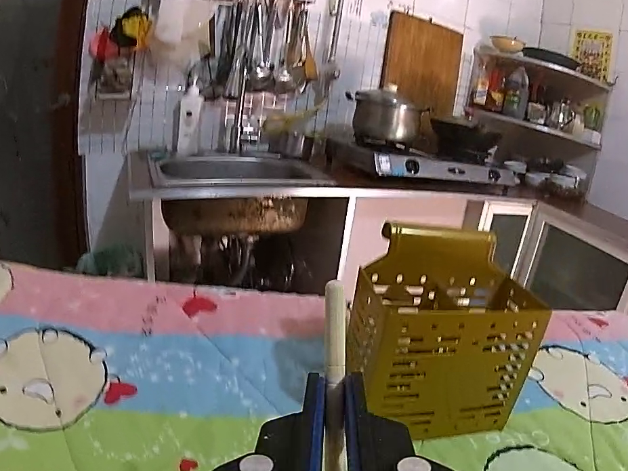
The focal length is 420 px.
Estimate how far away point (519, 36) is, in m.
1.91
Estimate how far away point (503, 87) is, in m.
1.85
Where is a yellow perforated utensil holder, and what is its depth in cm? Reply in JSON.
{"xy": [444, 336], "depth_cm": 29.6}
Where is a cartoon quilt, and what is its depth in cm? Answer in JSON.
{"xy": [45, 391], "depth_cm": 30.2}
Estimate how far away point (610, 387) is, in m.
0.42
